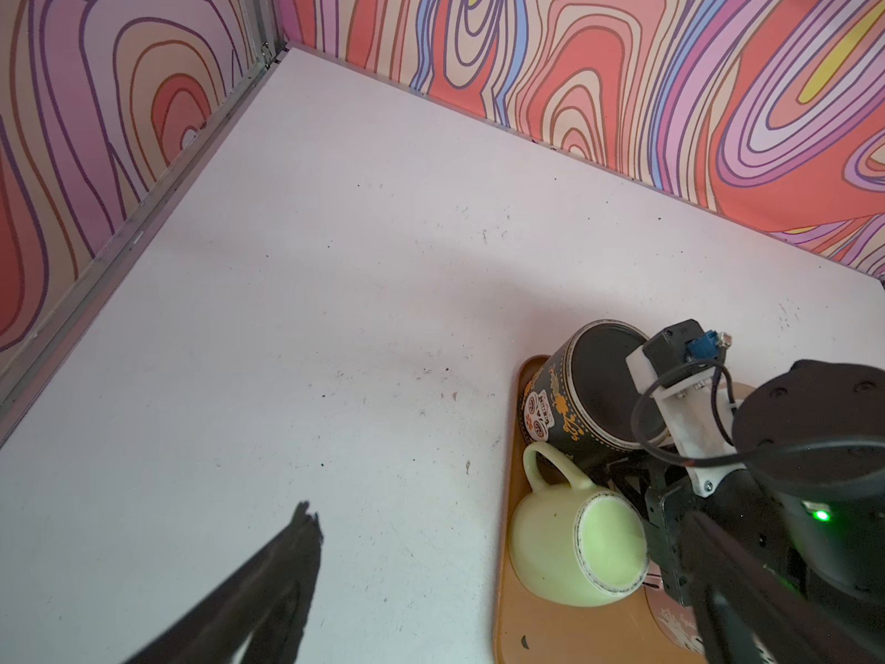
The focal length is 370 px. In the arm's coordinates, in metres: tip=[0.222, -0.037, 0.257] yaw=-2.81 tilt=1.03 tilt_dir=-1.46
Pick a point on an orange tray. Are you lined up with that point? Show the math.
Orange tray: at (574, 632)
Spot straight below the gripper: (395, 550)
Error right in the image ≈ 0.152 m
Error up in the image ≈ -0.057 m
Image right, in the arm's axes = (cos(yaw), sin(yaw)) = (cos(-2.81), sin(-2.81)) = (-0.946, -0.326)
Image up, in the arm's axes = (-sin(yaw), cos(yaw)) = (0.326, -0.946)
Move = error right * image right + error up * image up = 0.152 * (-0.946, -0.326) + (-0.057) * (0.326, -0.946) = (-0.162, 0.004) m
Target = tip + move = (0.222, -0.037) + (-0.162, 0.004) = (0.060, -0.033) m
Distance to move = sqrt((-0.162)^2 + 0.004^2) = 0.162 m
Lined up (within 0.02 m)? 0.162 >= 0.02, so no
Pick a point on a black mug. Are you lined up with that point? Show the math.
Black mug: at (563, 397)
Spot straight below the gripper: (395, 550)
Error right in the image ≈ 0.107 m
Error up in the image ≈ 0.098 m
Image right, in the arm's axes = (cos(yaw), sin(yaw)) = (cos(-2.81), sin(-2.81)) = (-0.946, -0.326)
Image up, in the arm's axes = (-sin(yaw), cos(yaw)) = (0.326, -0.946)
Move = error right * image right + error up * image up = 0.107 * (-0.946, -0.326) + 0.098 * (0.326, -0.946) = (-0.069, -0.128) m
Target = tip + move = (0.222, -0.037) + (-0.069, -0.128) = (0.153, -0.165) m
Distance to move = sqrt((-0.069)^2 + (-0.128)^2) = 0.145 m
Lined up (within 0.02 m)? 0.145 >= 0.02, so no
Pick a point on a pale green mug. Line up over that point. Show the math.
Pale green mug: at (568, 545)
Spot straight below the gripper: (395, 550)
Error right in the image ≈ 0.100 m
Error up in the image ≈ 0.002 m
Image right, in the arm's axes = (cos(yaw), sin(yaw)) = (cos(-2.81), sin(-2.81)) = (-0.946, -0.326)
Image up, in the arm's axes = (-sin(yaw), cos(yaw)) = (0.326, -0.946)
Move = error right * image right + error up * image up = 0.100 * (-0.946, -0.326) + 0.002 * (0.326, -0.946) = (-0.094, -0.034) m
Target = tip + move = (0.222, -0.037) + (-0.094, -0.034) = (0.128, -0.071) m
Distance to move = sqrt((-0.094)^2 + (-0.034)^2) = 0.100 m
Lined up before the move (within 0.02 m)? 0.100 >= 0.02, so no
